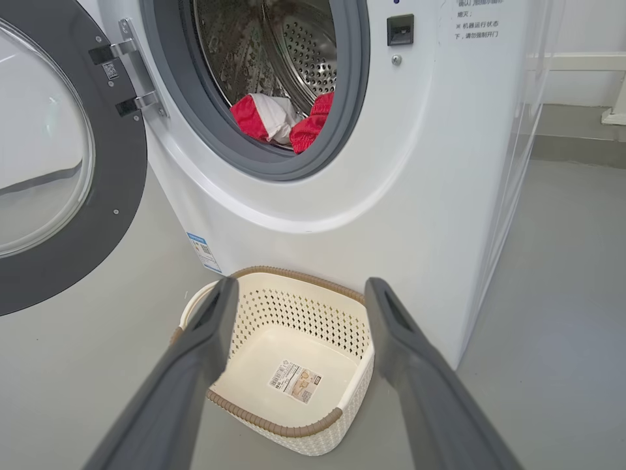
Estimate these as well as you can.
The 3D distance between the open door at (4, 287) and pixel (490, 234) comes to 645 mm.
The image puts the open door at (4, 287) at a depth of 420 mm.
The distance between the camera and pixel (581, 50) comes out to 989 mm.
